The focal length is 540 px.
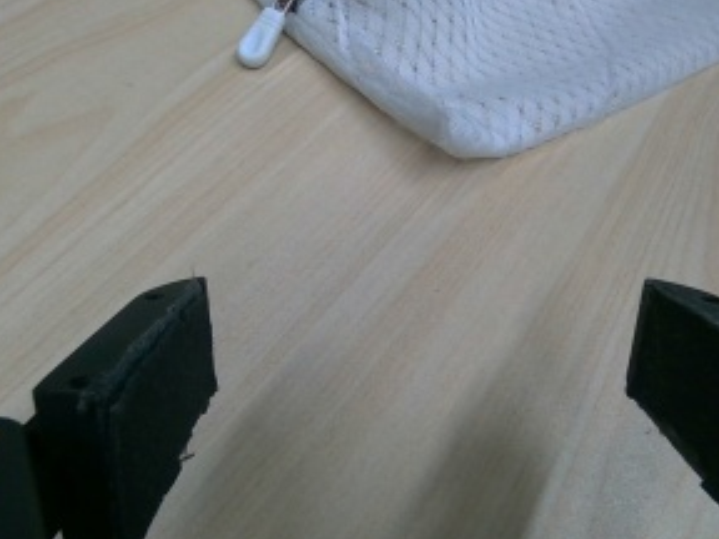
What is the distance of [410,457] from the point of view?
115 mm

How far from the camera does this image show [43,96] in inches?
6.32

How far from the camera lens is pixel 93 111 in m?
0.158

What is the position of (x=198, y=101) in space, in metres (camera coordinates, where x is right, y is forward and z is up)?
(-0.048, 0.163, 0.050)

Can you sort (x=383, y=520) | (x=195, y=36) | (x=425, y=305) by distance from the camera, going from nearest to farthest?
(x=383, y=520)
(x=425, y=305)
(x=195, y=36)

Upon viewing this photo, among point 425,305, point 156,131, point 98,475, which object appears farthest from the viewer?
point 156,131

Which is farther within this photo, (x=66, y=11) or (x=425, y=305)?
(x=66, y=11)

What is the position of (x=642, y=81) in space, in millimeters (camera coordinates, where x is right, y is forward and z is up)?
(96, 181, 64)

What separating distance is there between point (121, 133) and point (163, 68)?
2.9 cm

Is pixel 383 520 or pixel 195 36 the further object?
pixel 195 36

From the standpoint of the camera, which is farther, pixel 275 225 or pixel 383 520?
pixel 275 225

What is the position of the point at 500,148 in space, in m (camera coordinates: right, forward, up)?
(0.041, 0.155, 0.035)

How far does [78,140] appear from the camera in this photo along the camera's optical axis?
153 millimetres

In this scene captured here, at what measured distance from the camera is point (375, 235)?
0.143 metres

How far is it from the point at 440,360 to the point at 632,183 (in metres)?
0.084

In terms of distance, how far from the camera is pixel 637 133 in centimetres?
16.8

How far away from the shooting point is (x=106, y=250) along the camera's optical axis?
0.445 ft

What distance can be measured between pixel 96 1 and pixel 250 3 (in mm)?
51

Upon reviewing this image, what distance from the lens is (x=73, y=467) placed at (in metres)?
0.063

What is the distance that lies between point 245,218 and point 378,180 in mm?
38

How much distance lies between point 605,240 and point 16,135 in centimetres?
16.5

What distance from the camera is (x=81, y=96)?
0.529 feet

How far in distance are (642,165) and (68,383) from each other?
6.34 inches
